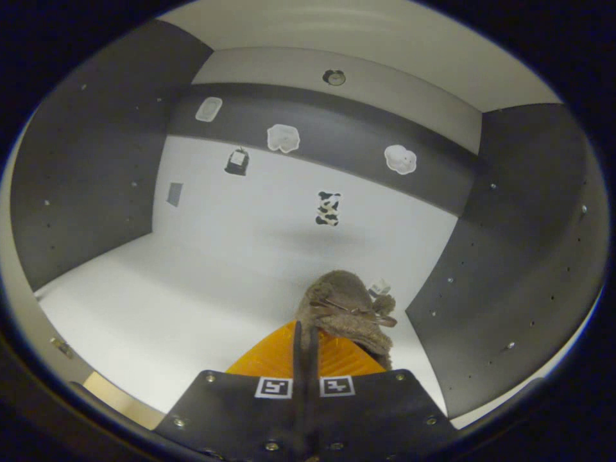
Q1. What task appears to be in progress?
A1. Gripping or handling a brown plush object.

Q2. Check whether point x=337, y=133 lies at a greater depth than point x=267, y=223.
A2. No

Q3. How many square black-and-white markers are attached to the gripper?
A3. Two.

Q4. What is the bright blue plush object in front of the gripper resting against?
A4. The plush object is brown, not blue.

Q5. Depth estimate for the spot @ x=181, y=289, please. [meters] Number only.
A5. 0.224

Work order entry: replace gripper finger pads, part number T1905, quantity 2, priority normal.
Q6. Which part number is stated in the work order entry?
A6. T1905.

